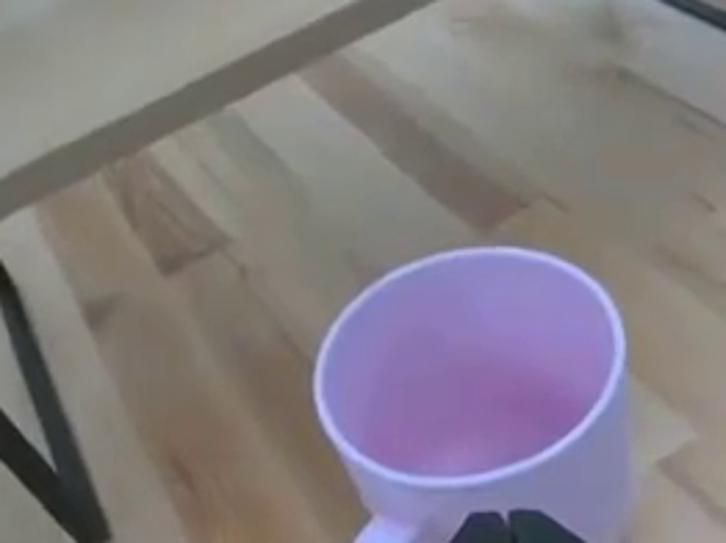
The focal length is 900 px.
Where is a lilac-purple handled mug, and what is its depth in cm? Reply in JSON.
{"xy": [469, 414], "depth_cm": 31.0}
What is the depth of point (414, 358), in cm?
28.7
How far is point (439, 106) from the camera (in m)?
0.494
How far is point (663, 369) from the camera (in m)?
0.343
